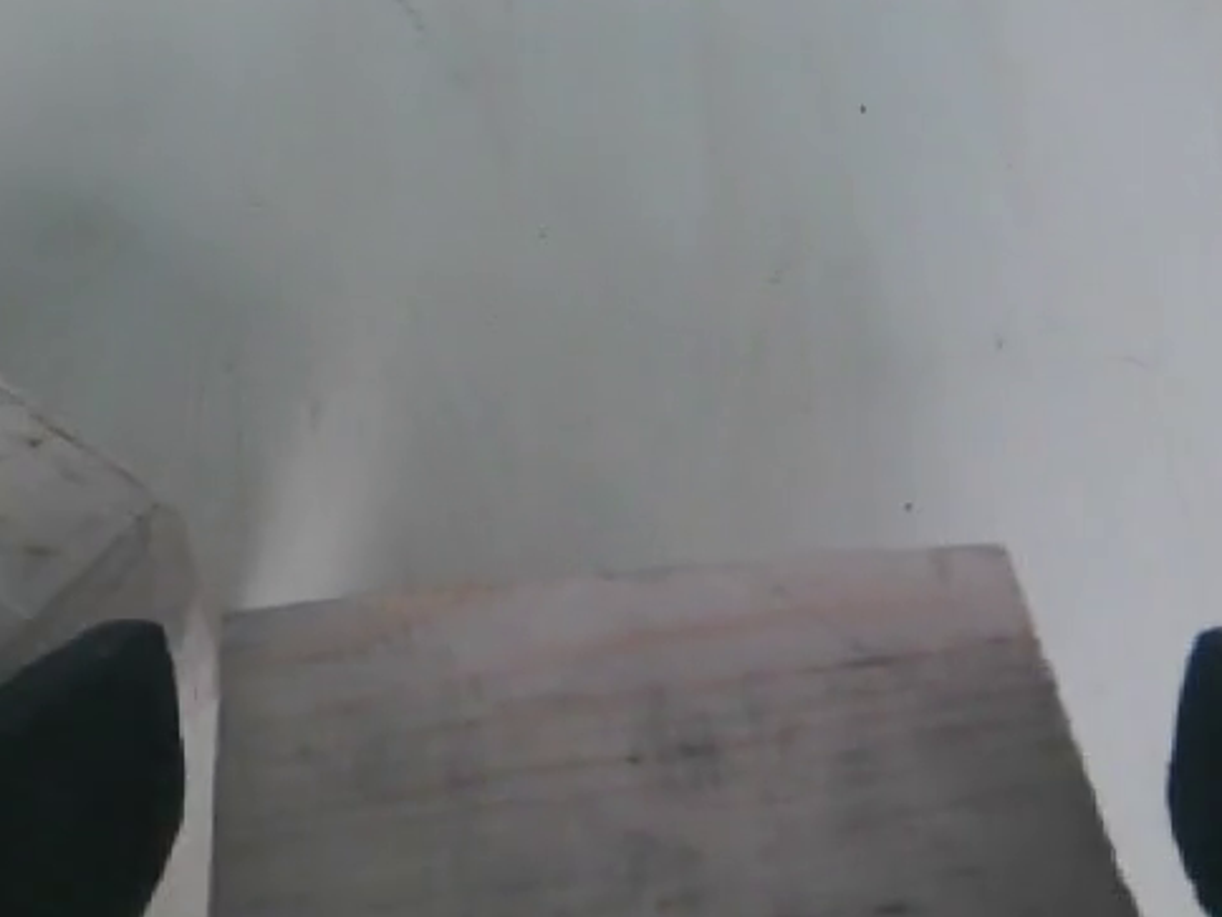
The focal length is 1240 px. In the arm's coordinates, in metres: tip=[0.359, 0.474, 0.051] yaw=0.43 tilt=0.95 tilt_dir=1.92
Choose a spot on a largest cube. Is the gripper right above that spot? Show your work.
Largest cube: at (642, 771)
Spot straight below the gripper: (670, 698)
Offset right in the picture: about -0.004 m
Offset up in the picture: about -0.008 m
Picture right, in the arm's axes = (cos(yaw), sin(yaw)) = (cos(0.43), sin(0.43)) = (0.909, 0.417)
Picture up, in the arm's axes = (-sin(yaw), cos(yaw)) = (-0.417, 0.909)
Move = offset right * picture right + offset up * picture up = -0.004 * (0.909, 0.417) + (-0.008) * (-0.417, 0.909) = (0.000, -0.009) m
Goal = tip + move = (0.359, 0.474) + (0.000, -0.009) = (0.359, 0.465) m
Distance to move = sqrt(0.000^2 + (-0.009)^2) = 0.009 m
Lined up (within 0.02 m)? 0.009 < 0.02, so yes
